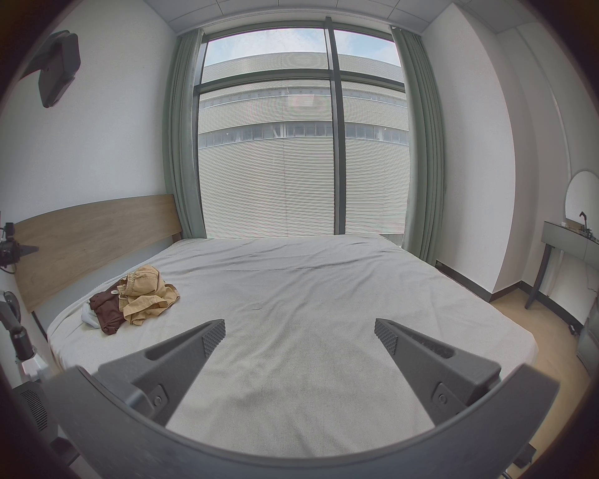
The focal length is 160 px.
Q: whats closer to the camera the surface at x=275, y=210 or the surface at x=170, y=283
A: the surface at x=275, y=210 B: the surface at x=170, y=283
A: B
Q: I'm trying to tell which is farther from the camera, the surface at x=330, y=345 or the surface at x=378, y=166.
A: the surface at x=378, y=166 B: the surface at x=330, y=345
A: A
Q: distance from camera to the surface at x=224, y=109?
A: 2.5ft B: 4.2ft
A: B
Q: The surface at x=179, y=140 is how far from the camera?
A: 3.8ft B: 2.7ft
A: A
